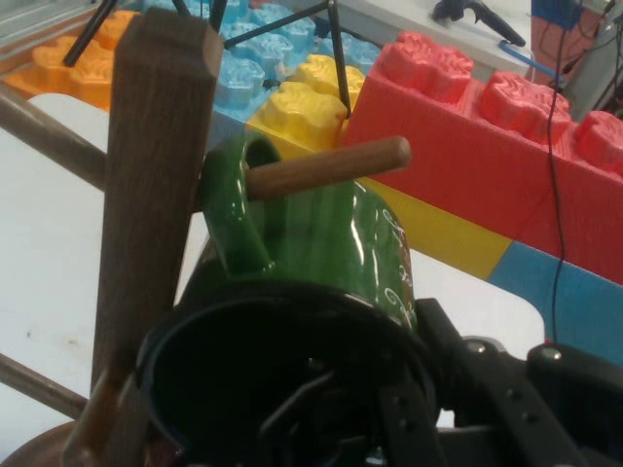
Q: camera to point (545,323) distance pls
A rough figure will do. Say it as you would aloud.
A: Ninety-five centimetres
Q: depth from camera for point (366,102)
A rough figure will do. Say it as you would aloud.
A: Eighty-three centimetres
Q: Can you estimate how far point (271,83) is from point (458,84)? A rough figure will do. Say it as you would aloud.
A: Thirty-four centimetres
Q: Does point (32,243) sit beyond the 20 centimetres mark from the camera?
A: Yes
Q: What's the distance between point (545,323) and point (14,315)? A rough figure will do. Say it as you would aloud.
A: Seventy-nine centimetres
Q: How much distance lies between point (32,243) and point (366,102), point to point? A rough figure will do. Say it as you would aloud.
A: Fifty centimetres
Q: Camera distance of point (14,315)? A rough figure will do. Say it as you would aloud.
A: Forty-three centimetres
